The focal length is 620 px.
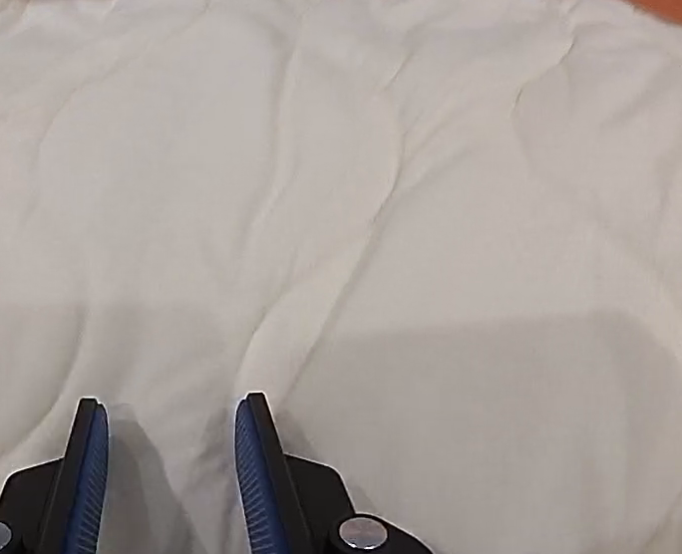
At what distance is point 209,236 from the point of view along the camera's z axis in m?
0.144

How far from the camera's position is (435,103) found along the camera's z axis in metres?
0.172

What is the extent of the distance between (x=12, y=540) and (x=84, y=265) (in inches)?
3.24

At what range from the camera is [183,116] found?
16.7 cm

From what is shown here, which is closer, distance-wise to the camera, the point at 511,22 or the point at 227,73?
the point at 227,73

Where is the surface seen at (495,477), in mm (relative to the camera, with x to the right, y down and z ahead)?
(32, 38, 116)

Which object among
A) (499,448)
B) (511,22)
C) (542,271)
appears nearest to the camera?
(499,448)

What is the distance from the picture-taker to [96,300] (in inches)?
5.21

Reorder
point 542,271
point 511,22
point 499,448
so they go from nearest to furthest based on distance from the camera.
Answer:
point 499,448
point 542,271
point 511,22

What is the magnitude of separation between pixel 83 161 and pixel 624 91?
0.166 metres

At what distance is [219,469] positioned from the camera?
0.374 ft

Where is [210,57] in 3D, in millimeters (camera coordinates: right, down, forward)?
(-38, -69, 182)

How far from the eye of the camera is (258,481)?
3.64 inches

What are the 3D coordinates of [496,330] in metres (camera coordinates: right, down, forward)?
(0.034, 0.011, 0.132)

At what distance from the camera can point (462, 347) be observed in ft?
0.424

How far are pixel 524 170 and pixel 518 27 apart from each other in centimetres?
7.4

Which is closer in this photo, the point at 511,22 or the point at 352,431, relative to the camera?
the point at 352,431

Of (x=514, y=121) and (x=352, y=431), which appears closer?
(x=352, y=431)

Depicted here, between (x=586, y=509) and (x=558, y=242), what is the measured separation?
6.2cm

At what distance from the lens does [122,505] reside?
10.8cm

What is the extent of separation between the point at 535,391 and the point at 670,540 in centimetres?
4.5

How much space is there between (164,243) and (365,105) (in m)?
0.069

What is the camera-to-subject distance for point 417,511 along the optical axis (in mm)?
112
